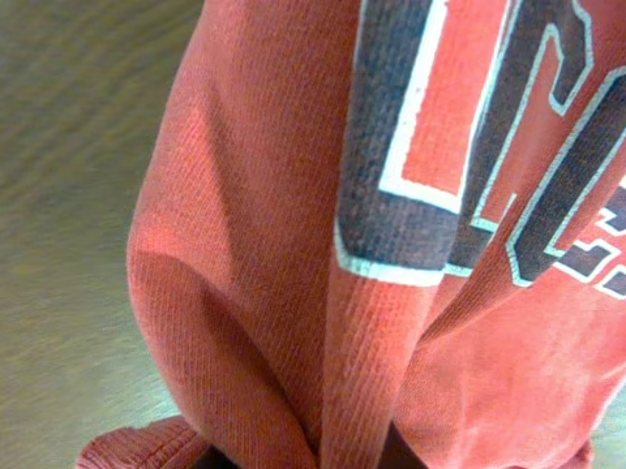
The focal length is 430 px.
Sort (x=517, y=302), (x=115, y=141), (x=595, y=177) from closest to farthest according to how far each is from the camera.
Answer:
(x=595, y=177) < (x=517, y=302) < (x=115, y=141)

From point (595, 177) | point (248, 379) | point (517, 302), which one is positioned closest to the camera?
point (248, 379)

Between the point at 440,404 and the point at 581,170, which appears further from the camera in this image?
the point at 440,404

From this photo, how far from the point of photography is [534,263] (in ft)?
0.45

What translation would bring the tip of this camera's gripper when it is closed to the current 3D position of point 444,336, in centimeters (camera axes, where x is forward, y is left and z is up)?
(5.1, -4.6, -0.1)

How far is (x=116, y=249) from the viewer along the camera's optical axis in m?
0.19

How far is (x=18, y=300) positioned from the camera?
203mm

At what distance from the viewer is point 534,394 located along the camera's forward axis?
6.63 inches

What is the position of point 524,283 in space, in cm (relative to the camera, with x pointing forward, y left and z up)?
(14.2, -7.1, -1.6)

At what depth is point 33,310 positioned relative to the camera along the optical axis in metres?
0.20

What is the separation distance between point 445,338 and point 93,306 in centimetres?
16.0

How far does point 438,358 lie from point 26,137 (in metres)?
0.19

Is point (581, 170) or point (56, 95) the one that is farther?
point (56, 95)

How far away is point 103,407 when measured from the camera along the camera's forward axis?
221 mm

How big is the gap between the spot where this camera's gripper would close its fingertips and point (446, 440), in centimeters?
9.7

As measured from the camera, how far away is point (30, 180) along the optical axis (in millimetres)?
182

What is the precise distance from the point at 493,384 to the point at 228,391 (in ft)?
0.41

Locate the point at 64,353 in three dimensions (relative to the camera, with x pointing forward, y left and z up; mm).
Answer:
(211, 125, -60)

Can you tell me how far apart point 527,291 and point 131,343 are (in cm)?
17.7

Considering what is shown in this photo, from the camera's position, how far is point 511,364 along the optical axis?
0.16 meters

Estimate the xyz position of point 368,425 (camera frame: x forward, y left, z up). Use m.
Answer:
(0.064, -0.008, -0.029)

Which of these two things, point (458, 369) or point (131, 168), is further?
point (131, 168)

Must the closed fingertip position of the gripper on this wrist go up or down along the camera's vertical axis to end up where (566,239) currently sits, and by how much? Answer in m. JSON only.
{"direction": "up", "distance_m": 0.033}

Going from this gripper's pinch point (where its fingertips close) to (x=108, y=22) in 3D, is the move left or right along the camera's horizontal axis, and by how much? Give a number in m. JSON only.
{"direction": "left", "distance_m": 0.076}

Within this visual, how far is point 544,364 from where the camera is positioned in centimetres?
16.4

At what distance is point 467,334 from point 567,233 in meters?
0.05

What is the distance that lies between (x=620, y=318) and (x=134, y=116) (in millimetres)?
205
